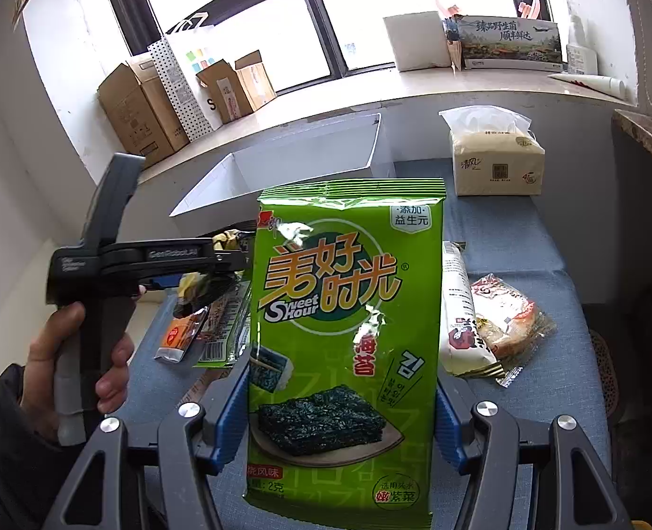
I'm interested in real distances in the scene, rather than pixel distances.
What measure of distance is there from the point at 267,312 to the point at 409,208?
6.3cm

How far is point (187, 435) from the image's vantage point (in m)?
0.06

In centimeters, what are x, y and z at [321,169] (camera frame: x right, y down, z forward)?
(-0.8, -16.7, 49.0)

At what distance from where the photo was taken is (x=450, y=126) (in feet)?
1.18

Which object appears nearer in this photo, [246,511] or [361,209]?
[361,209]

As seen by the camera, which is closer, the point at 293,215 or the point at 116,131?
the point at 293,215

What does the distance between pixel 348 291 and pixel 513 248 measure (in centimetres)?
28.1

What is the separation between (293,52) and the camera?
0.86 m

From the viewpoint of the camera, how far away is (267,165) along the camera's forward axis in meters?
0.51

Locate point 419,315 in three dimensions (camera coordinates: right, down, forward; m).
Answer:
(0.031, 0.017, 0.092)

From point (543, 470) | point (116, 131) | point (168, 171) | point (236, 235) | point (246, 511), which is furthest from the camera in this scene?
point (116, 131)

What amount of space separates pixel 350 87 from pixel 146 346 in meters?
0.73

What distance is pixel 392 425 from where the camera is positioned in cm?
8.5

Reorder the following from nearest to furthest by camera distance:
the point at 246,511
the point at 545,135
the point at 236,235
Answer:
the point at 246,511
the point at 236,235
the point at 545,135

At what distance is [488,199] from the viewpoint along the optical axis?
36.2cm

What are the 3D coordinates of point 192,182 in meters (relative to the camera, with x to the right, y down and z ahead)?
(-0.332, -0.208, 0.651)

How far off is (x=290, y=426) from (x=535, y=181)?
0.42 m

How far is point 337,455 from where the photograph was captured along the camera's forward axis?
84mm

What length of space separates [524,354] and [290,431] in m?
0.21

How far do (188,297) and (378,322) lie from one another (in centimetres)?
21.0

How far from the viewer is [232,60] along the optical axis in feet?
2.91

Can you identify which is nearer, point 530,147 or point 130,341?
point 130,341

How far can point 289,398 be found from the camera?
0.302ft
